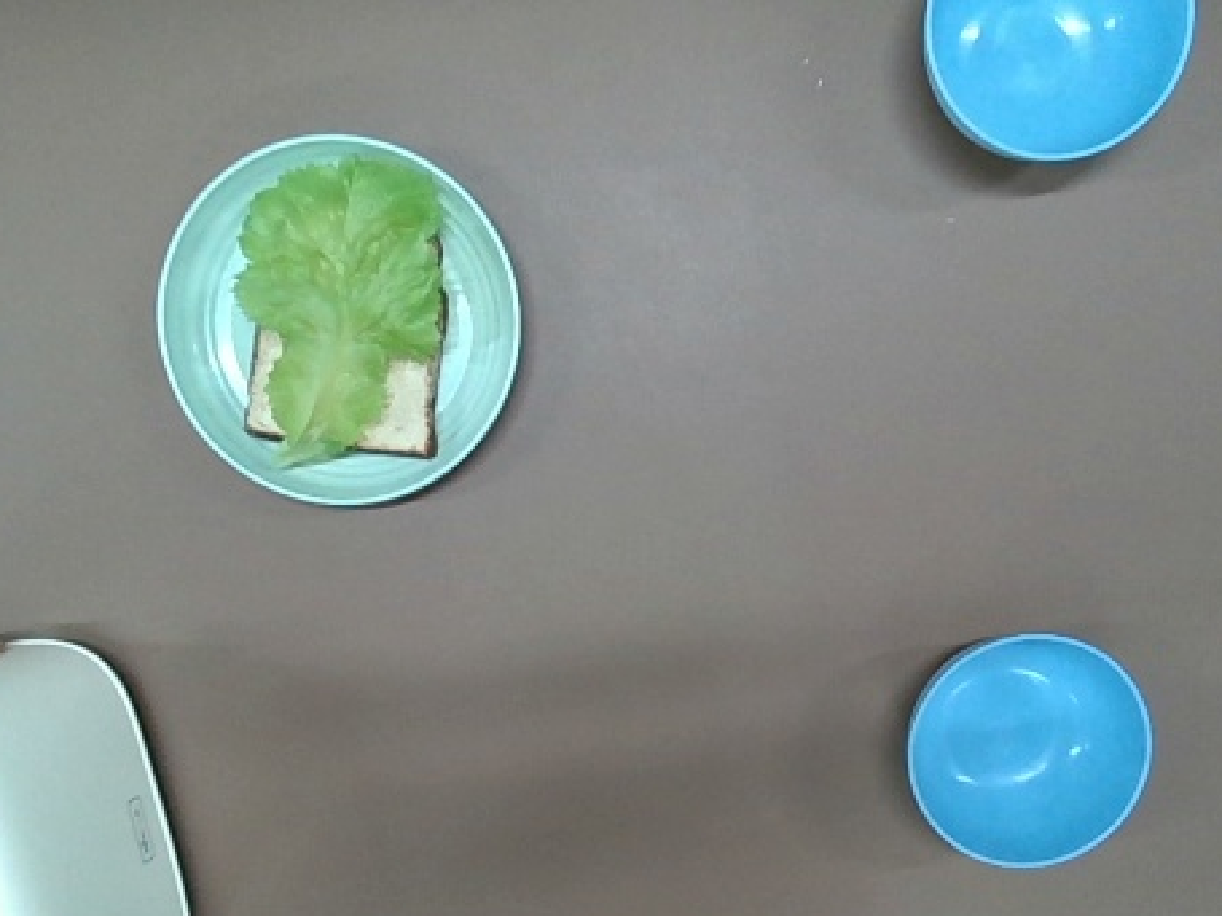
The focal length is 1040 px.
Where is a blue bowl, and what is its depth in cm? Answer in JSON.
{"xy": [1059, 14], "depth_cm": 55.0}
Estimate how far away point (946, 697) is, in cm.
60.2
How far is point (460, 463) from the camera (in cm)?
59.7
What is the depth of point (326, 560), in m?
0.606
